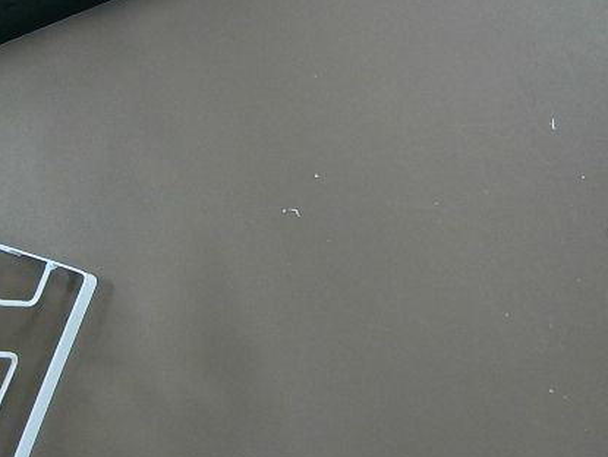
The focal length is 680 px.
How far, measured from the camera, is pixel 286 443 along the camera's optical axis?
1.255 feet

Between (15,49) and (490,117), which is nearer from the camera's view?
(490,117)

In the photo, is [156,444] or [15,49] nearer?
[156,444]

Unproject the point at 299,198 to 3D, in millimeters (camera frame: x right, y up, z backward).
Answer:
(-3, 18, -414)

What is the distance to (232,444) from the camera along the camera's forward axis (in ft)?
1.27

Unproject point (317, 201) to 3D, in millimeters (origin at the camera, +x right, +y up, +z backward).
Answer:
(8, 16, -412)

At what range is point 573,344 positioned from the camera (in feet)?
1.22

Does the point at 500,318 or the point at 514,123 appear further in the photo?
the point at 514,123

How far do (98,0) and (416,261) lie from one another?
0.928 ft

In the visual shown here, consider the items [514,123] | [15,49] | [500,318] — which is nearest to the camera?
[500,318]

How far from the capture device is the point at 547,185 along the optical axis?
0.39m

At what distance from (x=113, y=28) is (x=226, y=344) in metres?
0.23

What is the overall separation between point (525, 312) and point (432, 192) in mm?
86

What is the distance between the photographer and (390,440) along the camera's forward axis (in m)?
0.38

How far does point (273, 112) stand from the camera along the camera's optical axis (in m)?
0.43

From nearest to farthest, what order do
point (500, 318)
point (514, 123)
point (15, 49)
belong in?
point (500, 318) < point (514, 123) < point (15, 49)

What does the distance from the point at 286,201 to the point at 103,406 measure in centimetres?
15.8

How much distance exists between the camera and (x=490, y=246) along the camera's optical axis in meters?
0.39

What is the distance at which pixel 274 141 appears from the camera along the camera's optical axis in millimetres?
426

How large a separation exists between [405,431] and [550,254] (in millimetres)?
128

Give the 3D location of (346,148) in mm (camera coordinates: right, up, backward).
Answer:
(26, 49, -417)

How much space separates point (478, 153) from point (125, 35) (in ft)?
0.81

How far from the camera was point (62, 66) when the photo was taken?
460mm
